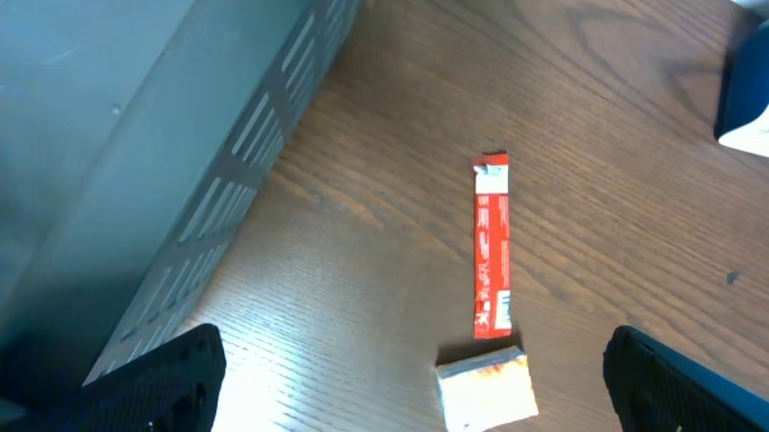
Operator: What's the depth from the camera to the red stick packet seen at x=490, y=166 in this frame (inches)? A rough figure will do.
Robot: 14 inches
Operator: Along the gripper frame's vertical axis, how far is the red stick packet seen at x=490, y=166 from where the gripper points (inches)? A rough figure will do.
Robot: Down by 2 inches
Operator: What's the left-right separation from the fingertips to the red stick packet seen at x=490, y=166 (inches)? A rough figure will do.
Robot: Right by 3 inches
